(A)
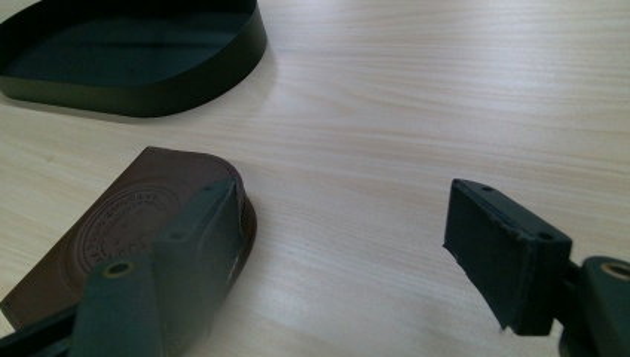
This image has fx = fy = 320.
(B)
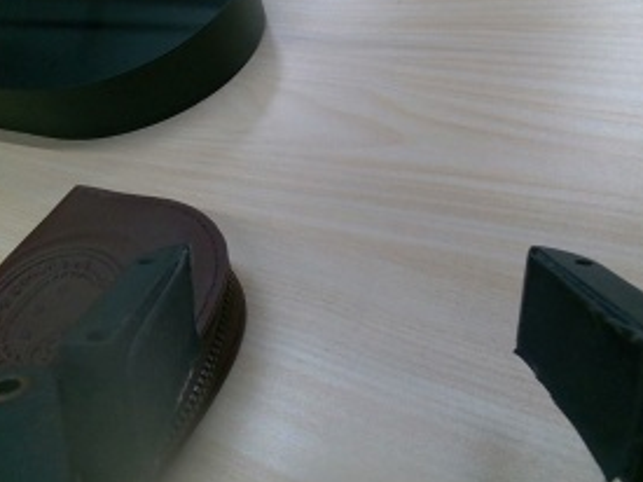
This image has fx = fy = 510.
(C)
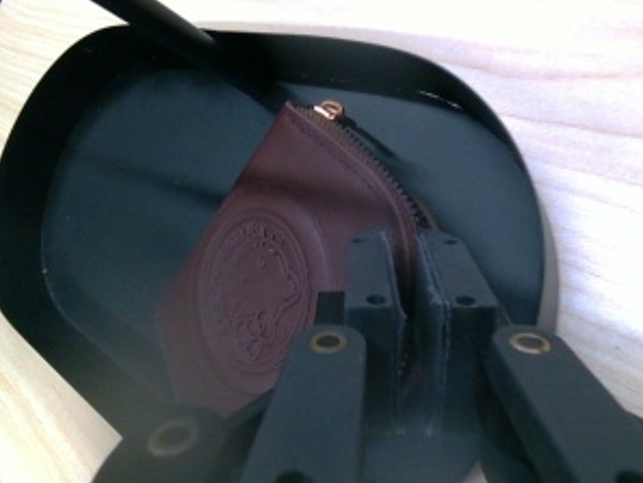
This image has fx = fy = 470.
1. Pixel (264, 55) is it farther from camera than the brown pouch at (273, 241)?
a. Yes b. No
a
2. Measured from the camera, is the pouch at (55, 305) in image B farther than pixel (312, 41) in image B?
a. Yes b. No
b
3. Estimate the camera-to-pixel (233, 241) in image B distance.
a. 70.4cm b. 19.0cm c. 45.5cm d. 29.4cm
b
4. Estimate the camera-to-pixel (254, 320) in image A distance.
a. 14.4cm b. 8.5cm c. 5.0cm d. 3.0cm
a
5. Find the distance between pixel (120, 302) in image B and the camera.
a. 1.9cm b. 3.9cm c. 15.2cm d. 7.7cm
d
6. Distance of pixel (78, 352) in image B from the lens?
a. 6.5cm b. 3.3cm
a
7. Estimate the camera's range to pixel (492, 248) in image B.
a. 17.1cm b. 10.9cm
a
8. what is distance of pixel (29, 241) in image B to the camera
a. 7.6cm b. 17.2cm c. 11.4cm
b
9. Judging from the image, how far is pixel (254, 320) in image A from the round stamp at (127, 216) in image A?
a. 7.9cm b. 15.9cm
a
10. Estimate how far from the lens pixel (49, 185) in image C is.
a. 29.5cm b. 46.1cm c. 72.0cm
a
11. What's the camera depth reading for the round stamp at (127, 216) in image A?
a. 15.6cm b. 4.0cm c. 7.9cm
a
